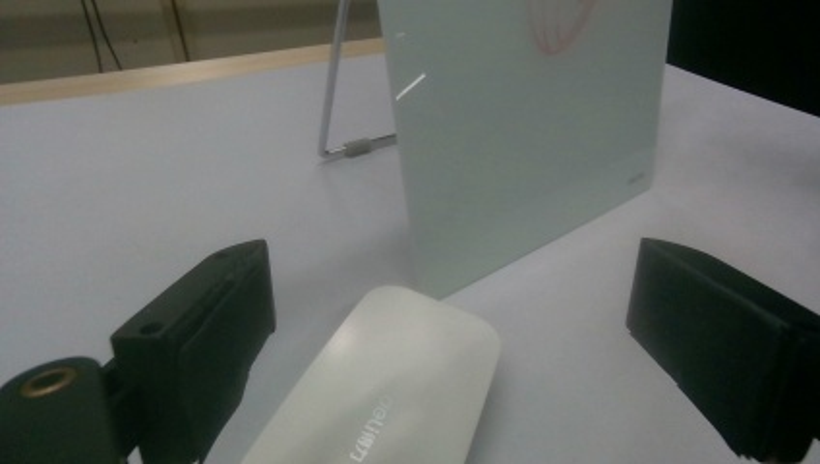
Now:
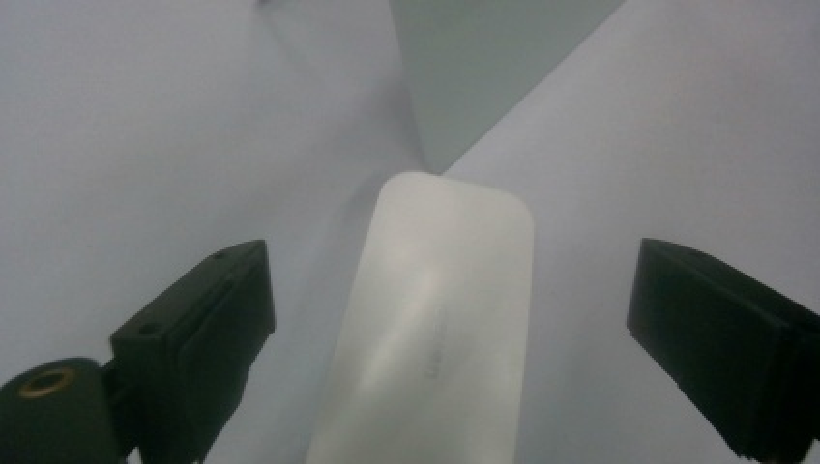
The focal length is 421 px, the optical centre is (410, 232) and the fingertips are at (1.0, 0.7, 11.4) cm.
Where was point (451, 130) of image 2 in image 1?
[444, 265]
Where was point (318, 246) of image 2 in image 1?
[299, 339]
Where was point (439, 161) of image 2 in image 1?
[430, 290]
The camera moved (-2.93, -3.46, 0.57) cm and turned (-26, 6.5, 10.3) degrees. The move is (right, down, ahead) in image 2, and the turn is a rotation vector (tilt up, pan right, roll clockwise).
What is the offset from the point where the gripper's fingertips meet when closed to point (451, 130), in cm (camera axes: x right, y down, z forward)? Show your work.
In image 1: (444, 265)
Lens distortion: small
Corrected for the turn = (444, 265) rotated by (26, -6.5, -10.3) degrees = (384, 64)
Shift in x = 384 − 451 = -67 px
Pixels from centre = 384 − 410 = -26 px
Depth = (focal length × move right − pixels from centre × move ahead) / shift = (421 × (-2.93) − (-26) × 0.57) / (-67) = (-1233.53 − (-14.82)) / (-67) = -1218.71 / (-67) = 18.2 cm
Right of the camera = (x − centre x) × depth / focal length = (451 − 410) × 18.2 / 421 = 1.8 cm
Down from the camera = (y − centre y) × depth / focal length = (130 − 232) × 18.2 / 421 = -4.4 cm
Offset = (right, down, depth) − fingertips = (1.8, -4.4, 18.2) − (1.0, 0.7, 11.4) = (0.8, -5.1, 6.8) cm
Between the fingers? no
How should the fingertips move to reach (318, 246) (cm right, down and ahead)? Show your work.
In image 1: (299, 339)
Lens distortion: small
Corrected for the turn = (299, 339) rotated by (26, -6.5, -10.3) degrees = (253, 169)
Shift in y = 169 − 246 = -77 px
Pixels from centre = 169 − 232 = -63 px
Depth = (focal length × move down − pixels from centre × move ahead) / shift = (421 × (-3.46) − (-63) × 0.57) / (-77) = (-1456.66 − (-35.91)) / (-77) = -1420.75 / (-77) = 18.5 cm
Right of the camera = (x − centre x) × depth / focal length = (318 − 410) × 18.5 / 421 = -4.0 cm
Down from the camera = (y − centre y) × depth / focal length = (246 − 232) × 18.5 / 421 = 0.6 cm
Offset = (right, down, depth) − fingertips = (-4.0, 0.6, 18.5) − (1.0, 0.7, 11.4) = (-5.0, -0.1, 7.1) cm
Between the fingers? no
